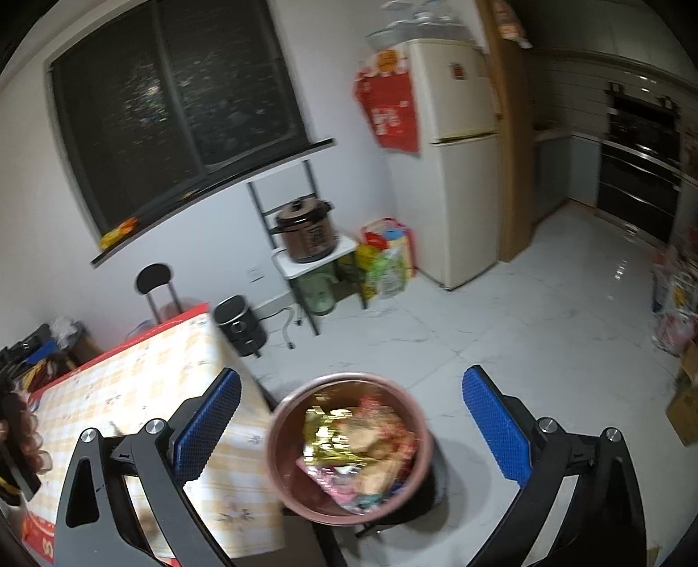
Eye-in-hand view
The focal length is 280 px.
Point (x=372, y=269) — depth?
1.55 m.

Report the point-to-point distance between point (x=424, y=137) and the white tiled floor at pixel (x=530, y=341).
1.11 m.

